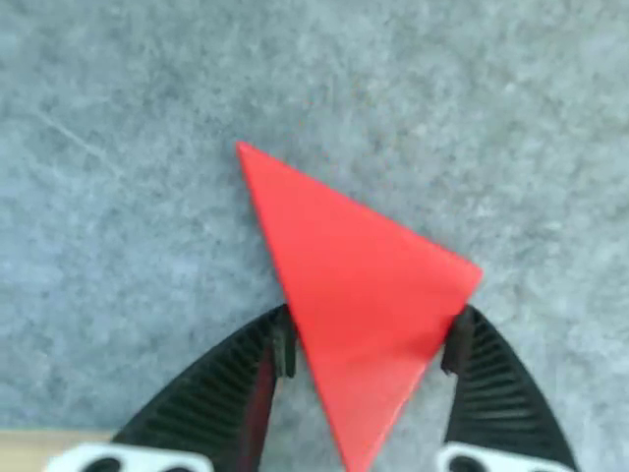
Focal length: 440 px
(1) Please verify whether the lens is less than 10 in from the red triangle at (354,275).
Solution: Yes.
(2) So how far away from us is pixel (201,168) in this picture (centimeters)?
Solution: 11.1 cm.
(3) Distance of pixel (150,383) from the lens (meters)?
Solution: 0.125 m.
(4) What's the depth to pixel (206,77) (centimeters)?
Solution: 10.6 cm.
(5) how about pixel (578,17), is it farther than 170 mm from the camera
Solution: No.
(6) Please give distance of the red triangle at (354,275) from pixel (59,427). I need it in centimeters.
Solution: 9.8 cm.
